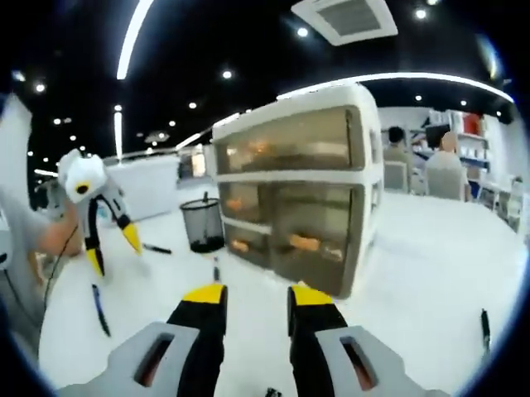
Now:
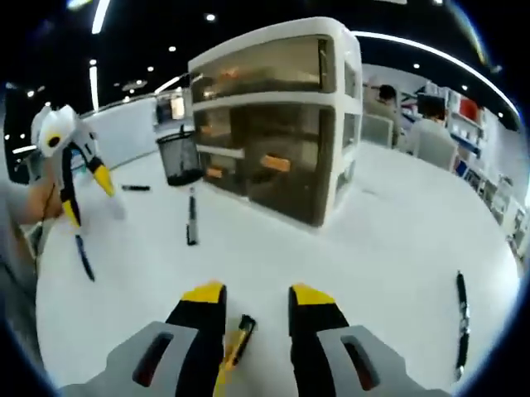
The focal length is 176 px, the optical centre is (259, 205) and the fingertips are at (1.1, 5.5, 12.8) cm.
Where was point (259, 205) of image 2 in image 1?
[285, 279]
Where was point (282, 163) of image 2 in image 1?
[311, 243]
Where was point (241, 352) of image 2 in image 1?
out of view
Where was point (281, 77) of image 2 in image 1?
[309, 152]
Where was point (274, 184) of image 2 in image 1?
[302, 260]
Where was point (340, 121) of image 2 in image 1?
[368, 195]
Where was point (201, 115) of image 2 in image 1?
[226, 186]
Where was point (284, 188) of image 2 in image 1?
[312, 264]
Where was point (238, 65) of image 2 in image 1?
[265, 138]
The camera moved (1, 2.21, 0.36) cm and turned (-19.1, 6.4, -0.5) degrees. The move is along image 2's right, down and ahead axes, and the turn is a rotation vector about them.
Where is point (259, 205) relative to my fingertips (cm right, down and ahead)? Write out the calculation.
Same point in image 1: (285, 279)
Lens distortion: too large to triangulate
Depth ≈ 23.7 cm
Right of the camera = (x - centre x) * depth / focal length = (259 - 259) * 23.7 / 176 = 0.0 cm
Down from the camera = (y - centre y) * depth / focal length = (205 - 205) * 23.7 / 176 = 0.0 cm
From the fingertips = (right, down, depth) - fingertips = (0.0, 0.0, 23.7) - (1.1, 5.5, 12.8) = (-1.1, -5.5, 10.9) cm
Between the fingers? no
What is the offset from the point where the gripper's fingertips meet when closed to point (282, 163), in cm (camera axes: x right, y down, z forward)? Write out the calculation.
Same point in image 1: (311, 243)
Lens distortion: too large to triangulate
Depth ≈ 18.1 cm
Right of the camera = (x - centre x) * depth / focal length = (282 - 259) * 18.1 / 176 = 2.4 cm
Down from the camera = (y - centre y) * depth / focal length = (163 - 205) * 18.1 / 176 = -4.3 cm
From the fingertips = (right, down, depth) - fingertips = (2.4, -4.3, 18.1) - (1.1, 5.5, 12.8) = (1.3, -9.8, 5.3) cm
Between the fingers? no
